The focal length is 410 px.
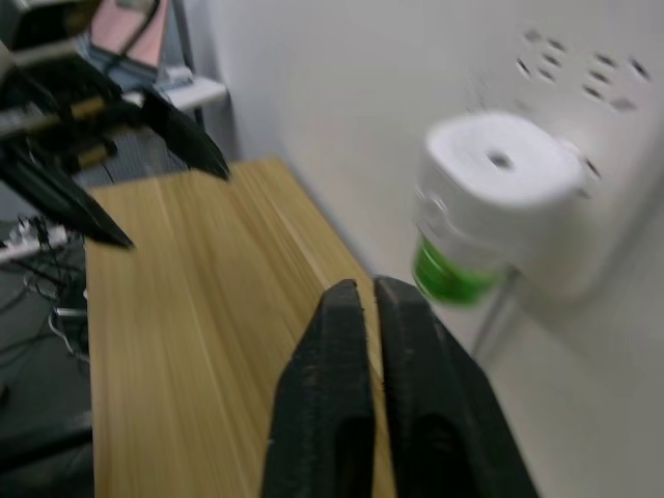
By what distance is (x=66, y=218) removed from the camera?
194 millimetres

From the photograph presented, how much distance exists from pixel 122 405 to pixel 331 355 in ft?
1.20

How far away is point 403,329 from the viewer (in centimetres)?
7.2

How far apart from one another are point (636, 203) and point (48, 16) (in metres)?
0.29

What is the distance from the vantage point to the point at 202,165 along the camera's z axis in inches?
9.87

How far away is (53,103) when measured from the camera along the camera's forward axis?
0.684 ft

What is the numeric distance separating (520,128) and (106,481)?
37.5cm

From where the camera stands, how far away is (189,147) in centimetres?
25.2

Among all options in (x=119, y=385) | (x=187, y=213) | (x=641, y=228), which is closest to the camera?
(x=641, y=228)

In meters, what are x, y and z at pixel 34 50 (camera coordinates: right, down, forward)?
(-0.151, -0.100, 0.202)

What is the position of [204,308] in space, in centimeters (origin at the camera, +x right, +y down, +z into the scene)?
(-14.3, 6.7, 45.1)

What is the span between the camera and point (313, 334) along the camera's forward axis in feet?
0.24

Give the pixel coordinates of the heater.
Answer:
[499,177]

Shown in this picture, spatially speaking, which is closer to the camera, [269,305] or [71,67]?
[71,67]

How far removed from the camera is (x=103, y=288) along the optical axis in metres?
0.46

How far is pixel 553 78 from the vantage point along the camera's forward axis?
0.643ft

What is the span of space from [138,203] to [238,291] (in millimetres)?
236

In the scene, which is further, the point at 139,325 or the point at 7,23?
the point at 139,325
